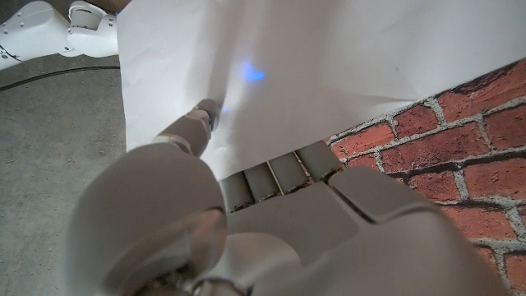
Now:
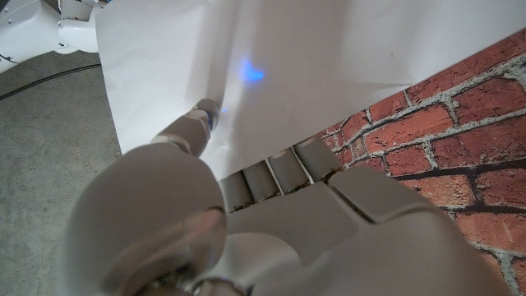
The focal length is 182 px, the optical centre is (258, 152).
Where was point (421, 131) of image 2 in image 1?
[373, 142]
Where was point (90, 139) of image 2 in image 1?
[75, 135]
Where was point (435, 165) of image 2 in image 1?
[382, 170]
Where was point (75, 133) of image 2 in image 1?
[59, 129]
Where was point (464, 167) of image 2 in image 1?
[401, 172]
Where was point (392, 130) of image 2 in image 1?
[352, 141]
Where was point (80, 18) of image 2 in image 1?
[88, 27]
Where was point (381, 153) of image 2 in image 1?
[344, 160]
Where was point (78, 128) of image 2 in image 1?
[62, 124]
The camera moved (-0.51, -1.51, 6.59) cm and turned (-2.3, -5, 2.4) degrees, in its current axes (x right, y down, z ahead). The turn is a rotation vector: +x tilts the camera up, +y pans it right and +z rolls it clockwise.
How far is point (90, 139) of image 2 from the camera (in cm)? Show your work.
Match in image 1: (75, 135)
Lens distortion: small
With the camera's turn undone = (75, 135) rotated by (2.3, 5, -2.4) degrees = (103, 136)
Shift in x = 103 − 90 = 13 px
Pixels from centre = 103 − 258 = -155 px
Depth = (focal length × move right − pixels from centre × move ahead) / shift = (182 × (-0.51) − (-155) × 6.59) / 13 = (-92.82 − (-1021.45)) / 13 = 928.63 / 13 = 71.4 cm
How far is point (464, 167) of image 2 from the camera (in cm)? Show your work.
Match in image 1: (401, 172)
Lens distortion: small
With the camera's turn undone = (401, 172) rotated by (2.3, 5, -2.4) degrees = (429, 159)
Shift in x = 429 − 464 = -35 px
Pixels from centre = 429 − 258 = 171 px
Depth = (focal length × move right − pixels from centre × move ahead) / shift = (182 × (-0.51) − 171 × 6.59) / (-35) = (-92.82 − 1126.89) / (-35) = -1219.71 / (-35) = 34.8 cm
